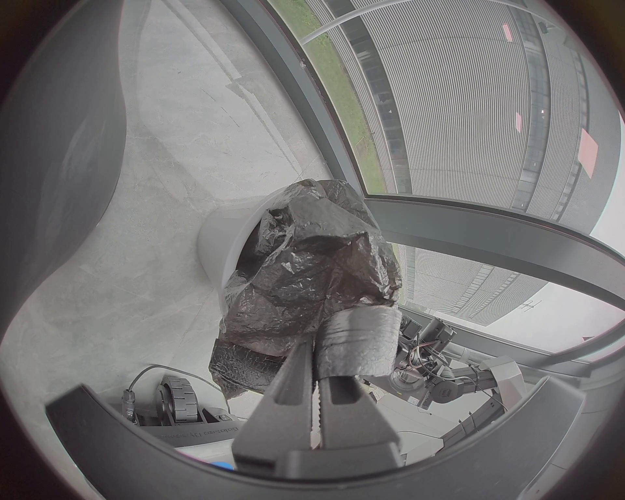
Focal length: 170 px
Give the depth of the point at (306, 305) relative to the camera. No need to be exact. 9 cm
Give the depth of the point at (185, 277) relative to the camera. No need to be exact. 29 cm
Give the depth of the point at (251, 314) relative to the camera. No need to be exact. 9 cm
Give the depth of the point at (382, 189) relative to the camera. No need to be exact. 58 cm
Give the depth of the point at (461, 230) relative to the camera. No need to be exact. 39 cm
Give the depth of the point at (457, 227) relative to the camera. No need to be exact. 40 cm
